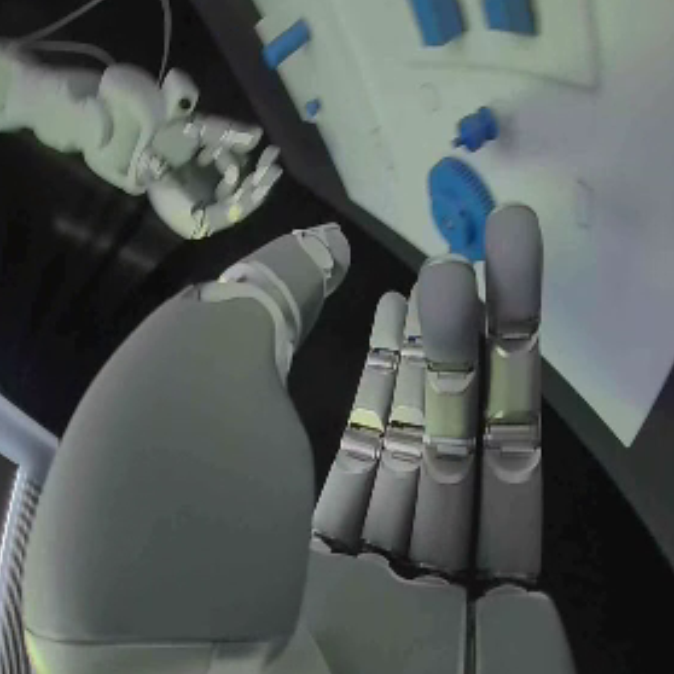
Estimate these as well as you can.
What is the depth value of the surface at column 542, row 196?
Close to 14.7 centimeters.
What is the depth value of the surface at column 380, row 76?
Close to 20.8 centimeters.
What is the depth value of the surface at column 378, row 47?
Close to 18.7 centimeters.
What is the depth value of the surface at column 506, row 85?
Close to 12.7 centimeters.
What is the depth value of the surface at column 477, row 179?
Close to 18.2 centimeters.
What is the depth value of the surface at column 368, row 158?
Close to 31.1 centimeters.
